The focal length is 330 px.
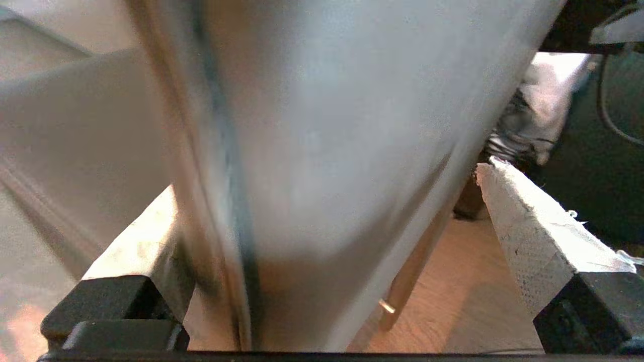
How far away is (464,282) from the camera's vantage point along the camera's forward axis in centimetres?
88.2

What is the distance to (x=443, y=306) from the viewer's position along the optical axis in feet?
2.710

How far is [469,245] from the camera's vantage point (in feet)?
3.184

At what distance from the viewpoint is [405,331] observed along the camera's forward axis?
770 millimetres

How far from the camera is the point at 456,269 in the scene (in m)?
0.908

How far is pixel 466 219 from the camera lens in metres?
1.026

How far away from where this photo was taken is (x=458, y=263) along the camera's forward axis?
92.1cm
